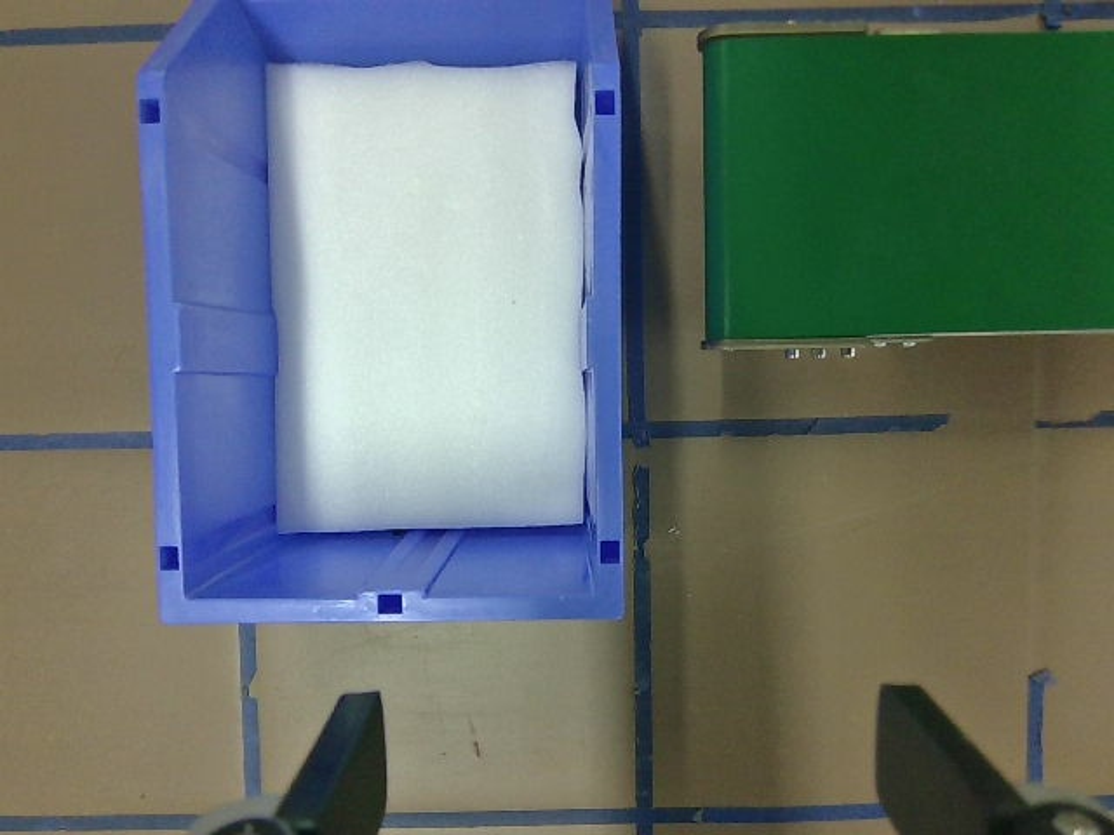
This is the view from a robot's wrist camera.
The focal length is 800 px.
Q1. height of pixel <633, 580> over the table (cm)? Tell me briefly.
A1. Pixel <633, 580> is 0.0 centimetres above the table.

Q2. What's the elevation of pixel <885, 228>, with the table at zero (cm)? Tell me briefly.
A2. Relative to the table, the height of pixel <885, 228> is 7.0 centimetres.

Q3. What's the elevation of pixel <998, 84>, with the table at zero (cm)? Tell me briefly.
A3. Relative to the table, the height of pixel <998, 84> is 6.9 centimetres.

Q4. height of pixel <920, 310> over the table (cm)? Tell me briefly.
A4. Pixel <920, 310> is 7.2 centimetres above the table.

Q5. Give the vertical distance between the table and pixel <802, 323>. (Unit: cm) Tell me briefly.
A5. Pixel <802, 323> is 7.2 centimetres above the table.

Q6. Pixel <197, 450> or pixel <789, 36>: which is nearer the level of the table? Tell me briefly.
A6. The one that's lower is pixel <789, 36>.

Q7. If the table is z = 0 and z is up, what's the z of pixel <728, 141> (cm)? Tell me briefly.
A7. Pixel <728, 141> is 6.9 centimetres above the table.

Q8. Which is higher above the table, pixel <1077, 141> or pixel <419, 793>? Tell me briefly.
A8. The one that's higher is pixel <1077, 141>.

